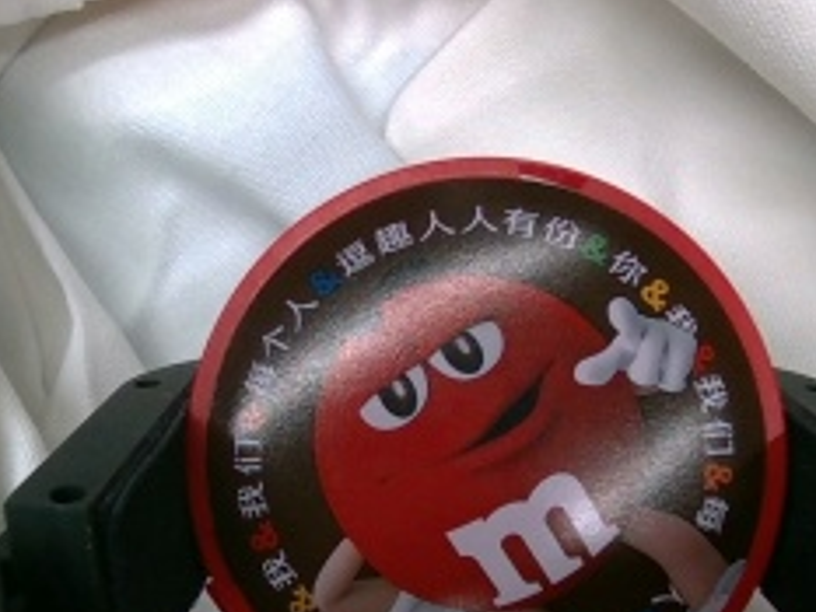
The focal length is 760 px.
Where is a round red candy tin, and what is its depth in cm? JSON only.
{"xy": [488, 424], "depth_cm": 7.3}
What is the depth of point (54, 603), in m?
0.069
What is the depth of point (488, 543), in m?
0.073
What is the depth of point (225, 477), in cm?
7.6
